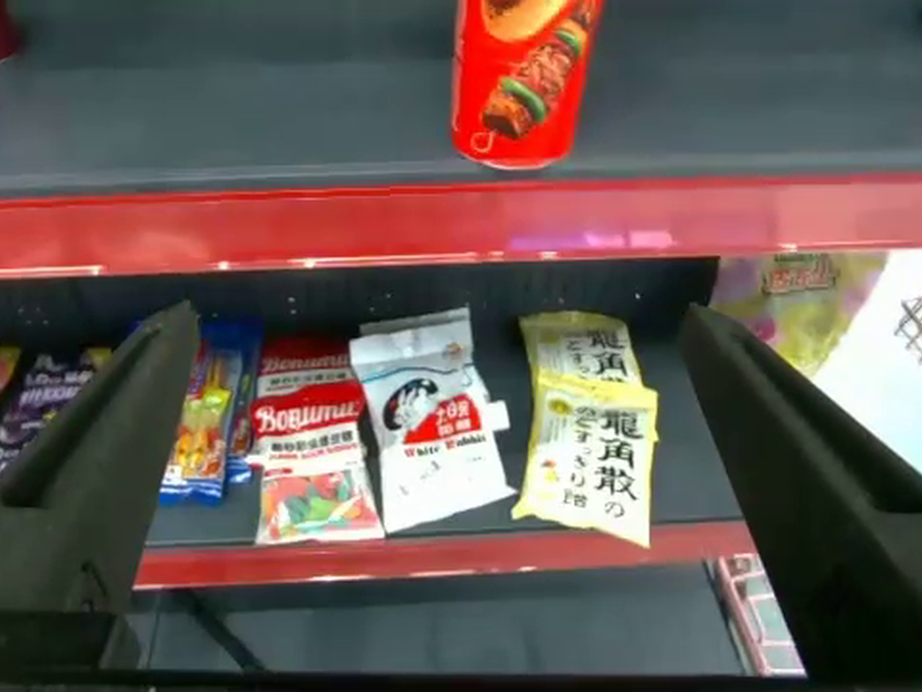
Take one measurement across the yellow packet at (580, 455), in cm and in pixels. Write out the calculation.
True size ≈ 12.2 cm
Endpoints: (530, 446), (649, 468)
Size in pixels = sqrt((649 - 530)^2 + (468 - 446)^2) = 121 px
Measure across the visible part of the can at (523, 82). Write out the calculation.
True size ≈ 6.2 cm
Endpoints: (453, 80), (583, 85)
Size in pixels = sqrt((583 - 453)^2 + (85 - 80)^2) = 130 px
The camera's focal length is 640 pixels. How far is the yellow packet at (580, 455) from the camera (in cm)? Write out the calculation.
Distance = focal length * true size / size in pixels = 640 * 12.2 / 121 = 64.5 cm
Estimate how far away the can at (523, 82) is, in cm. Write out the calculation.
Distance = focal length * true size / size in pixels = 640 * 6.2 / 130 = 30.5 cm
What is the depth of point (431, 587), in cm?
99.0
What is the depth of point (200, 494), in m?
0.645
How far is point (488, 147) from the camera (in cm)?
31.9
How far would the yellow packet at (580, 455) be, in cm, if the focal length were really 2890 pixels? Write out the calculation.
Distance = focal length * true size / size in pixels = 2890 * 12.2 / 121 = 291.4 cm
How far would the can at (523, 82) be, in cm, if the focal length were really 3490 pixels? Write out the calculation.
Distance = focal length * true size / size in pixels = 3490 * 6.2 / 130 = 166.4 cm
